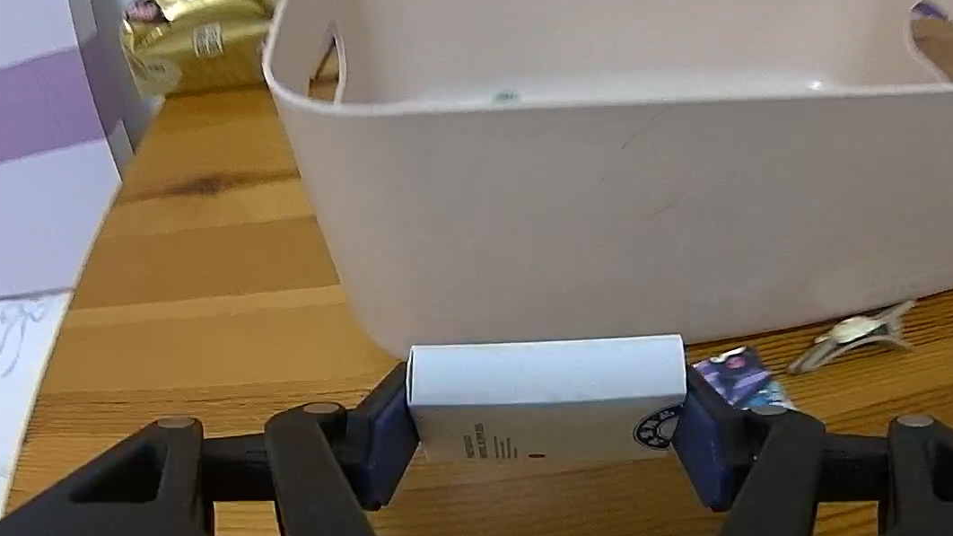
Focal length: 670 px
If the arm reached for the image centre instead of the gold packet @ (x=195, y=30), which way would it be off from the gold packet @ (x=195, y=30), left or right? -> Right.
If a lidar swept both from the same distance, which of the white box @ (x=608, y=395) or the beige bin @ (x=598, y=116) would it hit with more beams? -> The beige bin.
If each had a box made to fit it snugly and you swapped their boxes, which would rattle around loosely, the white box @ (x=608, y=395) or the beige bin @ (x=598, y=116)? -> The white box.
